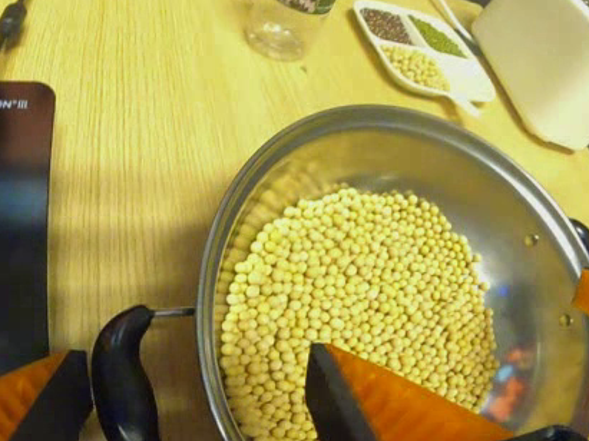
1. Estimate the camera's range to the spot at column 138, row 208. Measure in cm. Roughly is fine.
26 cm
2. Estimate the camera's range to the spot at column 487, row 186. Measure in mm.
303 mm
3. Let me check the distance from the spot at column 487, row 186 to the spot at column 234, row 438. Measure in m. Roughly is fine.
0.25 m
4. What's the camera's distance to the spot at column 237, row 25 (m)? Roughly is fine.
0.38 m
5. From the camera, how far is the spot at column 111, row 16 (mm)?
329 mm
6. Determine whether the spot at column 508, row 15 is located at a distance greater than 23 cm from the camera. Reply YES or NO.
YES
